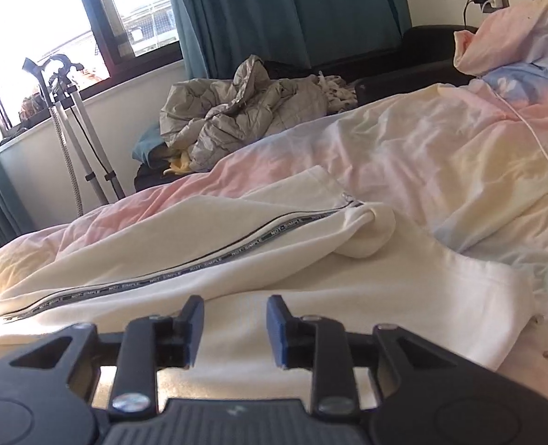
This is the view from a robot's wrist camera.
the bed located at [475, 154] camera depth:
0.482 meters
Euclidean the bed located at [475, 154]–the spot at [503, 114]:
0.165 meters
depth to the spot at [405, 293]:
0.327 meters
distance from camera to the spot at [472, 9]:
1.079 meters
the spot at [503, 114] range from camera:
0.538 meters
